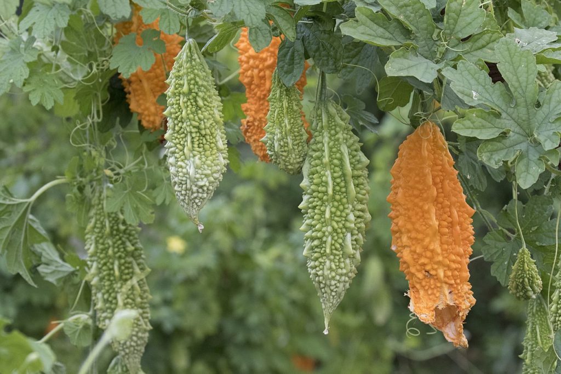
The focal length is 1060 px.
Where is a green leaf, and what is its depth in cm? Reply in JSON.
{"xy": [375, 28], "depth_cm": 82.4}
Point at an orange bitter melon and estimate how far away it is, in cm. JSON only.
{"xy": [433, 232], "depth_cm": 84.6}
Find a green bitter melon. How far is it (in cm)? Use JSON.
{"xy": [332, 204], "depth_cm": 84.5}
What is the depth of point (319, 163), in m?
0.857
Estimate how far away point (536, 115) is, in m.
0.829
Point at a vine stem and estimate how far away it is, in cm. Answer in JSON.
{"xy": [516, 211], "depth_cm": 93.2}
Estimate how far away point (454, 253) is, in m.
0.854
